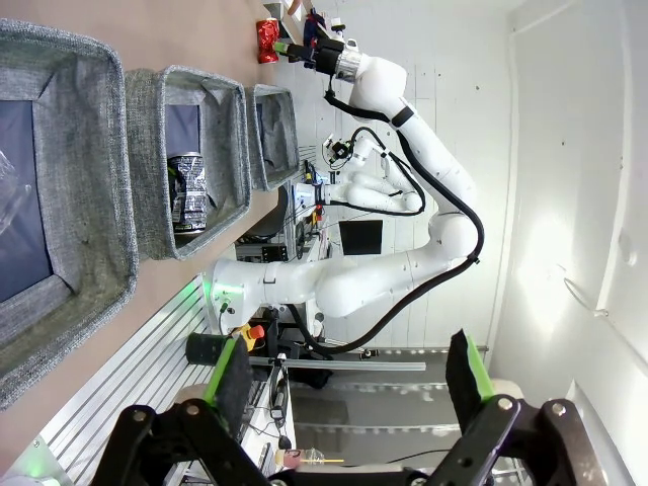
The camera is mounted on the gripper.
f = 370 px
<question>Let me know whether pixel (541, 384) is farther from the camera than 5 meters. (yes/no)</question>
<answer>No</answer>
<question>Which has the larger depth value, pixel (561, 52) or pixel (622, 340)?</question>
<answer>Pixel (561, 52)</answer>
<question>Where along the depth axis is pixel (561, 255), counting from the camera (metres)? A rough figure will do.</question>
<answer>About 2.4 meters</answer>
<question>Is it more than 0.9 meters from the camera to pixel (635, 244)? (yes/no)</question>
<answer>Yes</answer>
